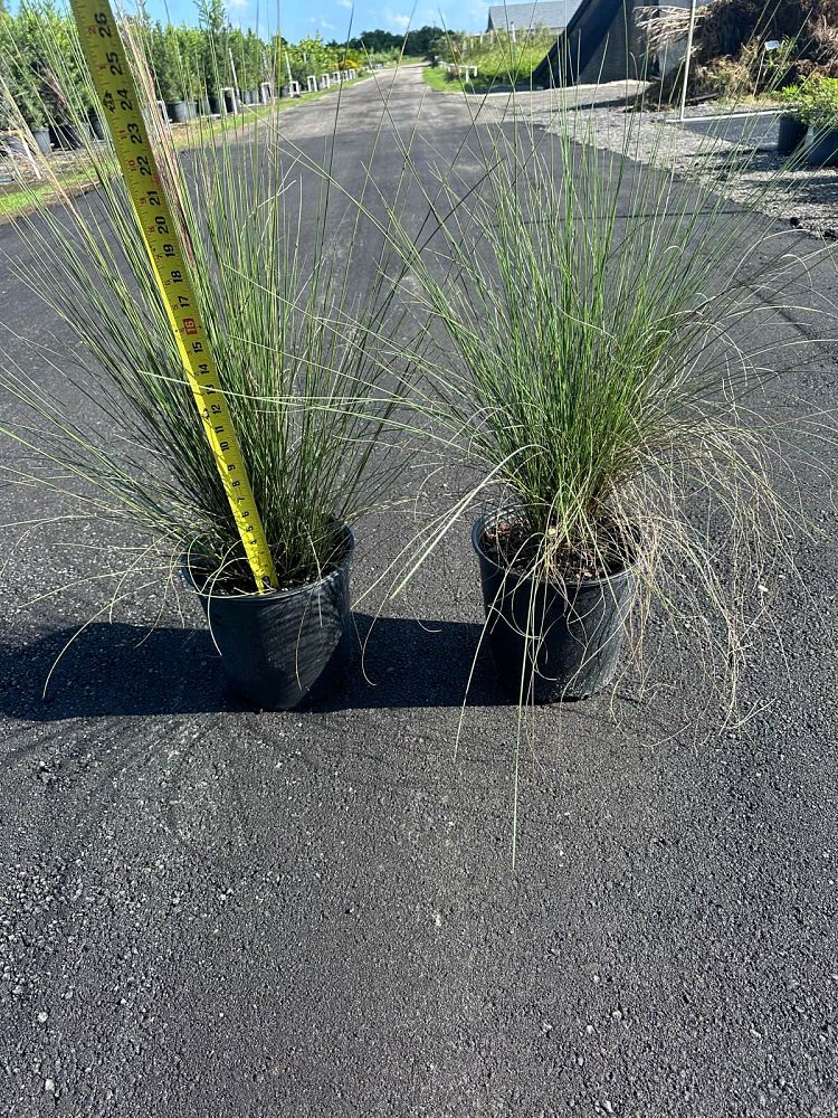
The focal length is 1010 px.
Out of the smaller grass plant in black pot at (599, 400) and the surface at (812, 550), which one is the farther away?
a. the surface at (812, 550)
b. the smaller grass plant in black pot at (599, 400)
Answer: a
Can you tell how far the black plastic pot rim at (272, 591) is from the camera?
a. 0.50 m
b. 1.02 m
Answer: b
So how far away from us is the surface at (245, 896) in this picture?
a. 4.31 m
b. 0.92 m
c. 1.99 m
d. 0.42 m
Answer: b
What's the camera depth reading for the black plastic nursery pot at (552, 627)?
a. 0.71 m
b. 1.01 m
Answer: b
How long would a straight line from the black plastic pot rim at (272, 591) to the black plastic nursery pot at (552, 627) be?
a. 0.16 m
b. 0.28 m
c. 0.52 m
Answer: b
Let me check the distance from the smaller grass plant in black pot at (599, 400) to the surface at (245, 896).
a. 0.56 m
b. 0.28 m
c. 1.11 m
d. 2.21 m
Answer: a
